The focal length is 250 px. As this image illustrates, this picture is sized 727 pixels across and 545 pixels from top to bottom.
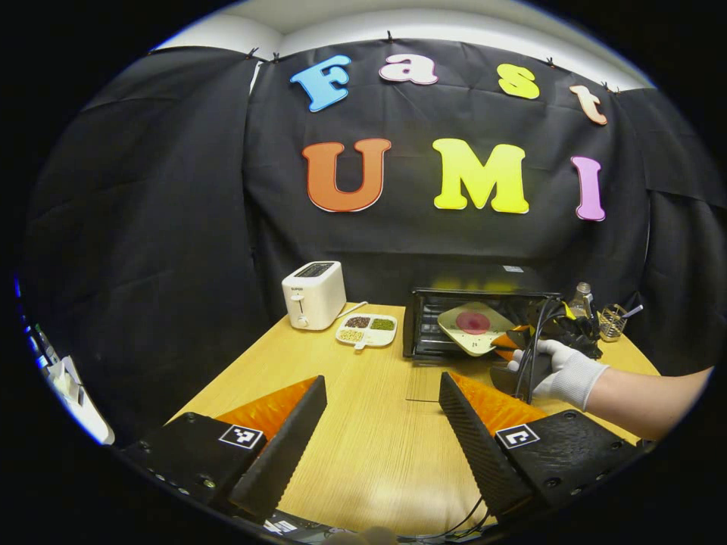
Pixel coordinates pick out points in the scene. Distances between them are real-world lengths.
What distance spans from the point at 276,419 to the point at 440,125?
885 mm

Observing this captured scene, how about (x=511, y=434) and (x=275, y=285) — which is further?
(x=275, y=285)

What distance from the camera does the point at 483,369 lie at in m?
0.424

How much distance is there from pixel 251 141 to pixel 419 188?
0.647m

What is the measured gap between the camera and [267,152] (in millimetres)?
715

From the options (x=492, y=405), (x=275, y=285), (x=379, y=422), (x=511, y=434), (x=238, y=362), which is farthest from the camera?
(x=275, y=285)

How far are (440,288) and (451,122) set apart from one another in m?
0.651

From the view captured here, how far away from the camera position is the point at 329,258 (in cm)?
83.3

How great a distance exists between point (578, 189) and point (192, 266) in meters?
1.347

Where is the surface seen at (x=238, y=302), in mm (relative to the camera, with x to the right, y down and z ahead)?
(-462, 120, 797)

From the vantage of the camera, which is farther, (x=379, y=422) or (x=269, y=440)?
(x=379, y=422)

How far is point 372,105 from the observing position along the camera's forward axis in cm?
65.2

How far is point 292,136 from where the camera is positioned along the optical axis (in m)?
0.719

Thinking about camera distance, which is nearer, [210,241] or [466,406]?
[466,406]

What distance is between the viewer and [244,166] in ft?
2.383

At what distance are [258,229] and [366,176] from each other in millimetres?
449

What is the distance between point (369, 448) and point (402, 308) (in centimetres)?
51.7

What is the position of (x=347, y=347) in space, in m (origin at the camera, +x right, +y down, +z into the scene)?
(-0.040, 0.204, 0.559)

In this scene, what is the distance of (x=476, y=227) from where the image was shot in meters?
0.709

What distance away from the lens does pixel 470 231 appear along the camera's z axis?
2.351ft

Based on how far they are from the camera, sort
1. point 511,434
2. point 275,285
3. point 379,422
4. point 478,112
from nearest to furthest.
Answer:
point 511,434 → point 379,422 → point 478,112 → point 275,285

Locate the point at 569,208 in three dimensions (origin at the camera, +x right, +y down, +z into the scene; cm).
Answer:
(72.0, -26.9, 59.6)

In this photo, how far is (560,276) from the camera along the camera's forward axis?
0.673m
